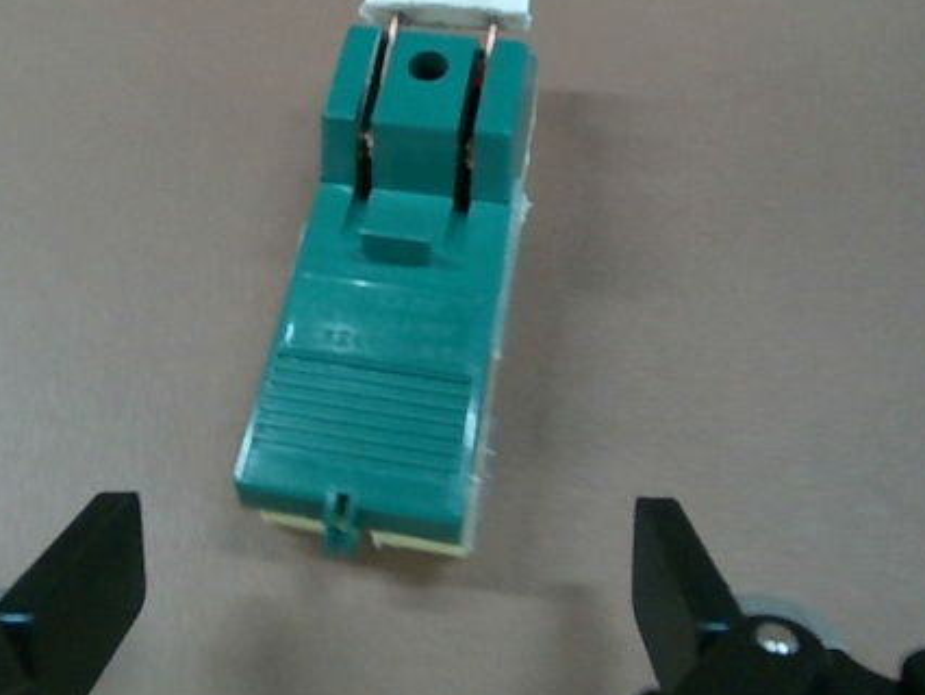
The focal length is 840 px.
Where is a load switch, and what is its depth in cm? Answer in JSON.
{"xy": [402, 283], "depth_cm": 17.2}
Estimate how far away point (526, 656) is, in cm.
16.2
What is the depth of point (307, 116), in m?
0.237
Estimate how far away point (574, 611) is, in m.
0.166
